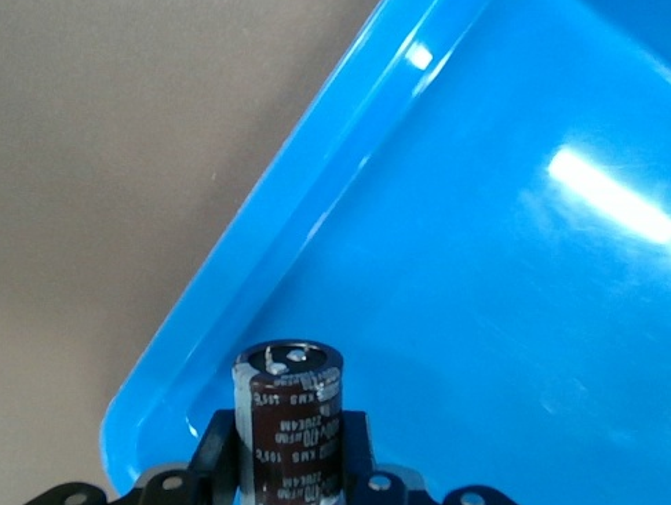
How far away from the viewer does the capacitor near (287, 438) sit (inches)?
5.4
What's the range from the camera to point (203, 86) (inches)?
7.5
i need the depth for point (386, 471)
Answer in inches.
4.9
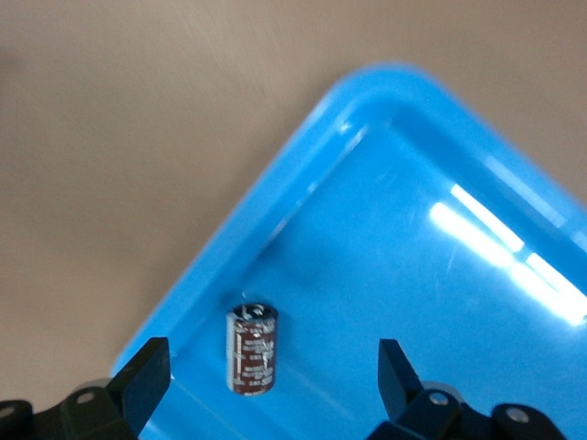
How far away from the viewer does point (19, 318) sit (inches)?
9.8
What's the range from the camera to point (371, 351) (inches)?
8.6
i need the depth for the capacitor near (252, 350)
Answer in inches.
7.8
